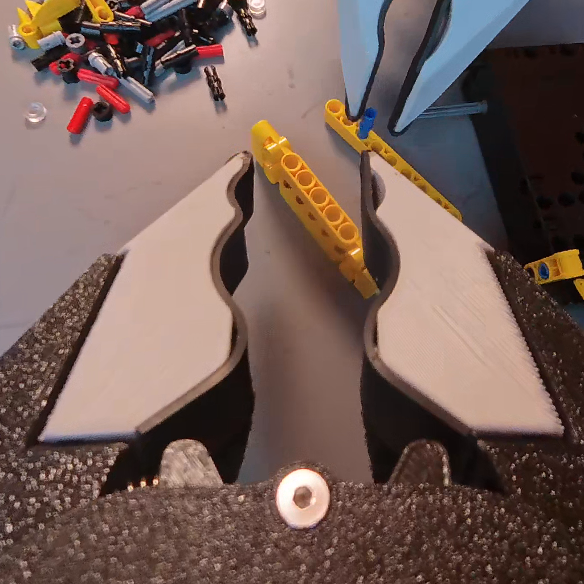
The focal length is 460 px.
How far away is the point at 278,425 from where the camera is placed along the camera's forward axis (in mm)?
164

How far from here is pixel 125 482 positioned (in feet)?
0.21

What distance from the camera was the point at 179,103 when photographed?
18.5cm

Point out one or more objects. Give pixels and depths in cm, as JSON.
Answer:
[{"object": "wide yellow beam", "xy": [317, 202], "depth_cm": 16.0}]

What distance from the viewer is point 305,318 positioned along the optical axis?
0.559ft

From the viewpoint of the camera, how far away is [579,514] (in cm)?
5.9

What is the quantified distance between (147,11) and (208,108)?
0.05 metres

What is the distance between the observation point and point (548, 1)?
0.20 meters

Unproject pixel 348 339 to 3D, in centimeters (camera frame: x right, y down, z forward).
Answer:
(2.1, 1.5, 17.0)

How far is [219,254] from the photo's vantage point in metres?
0.10

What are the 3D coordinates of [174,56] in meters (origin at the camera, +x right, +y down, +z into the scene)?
(-0.049, -0.101, 0.181)

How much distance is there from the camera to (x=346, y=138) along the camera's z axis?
180 mm

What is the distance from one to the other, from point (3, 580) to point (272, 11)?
21.6 centimetres
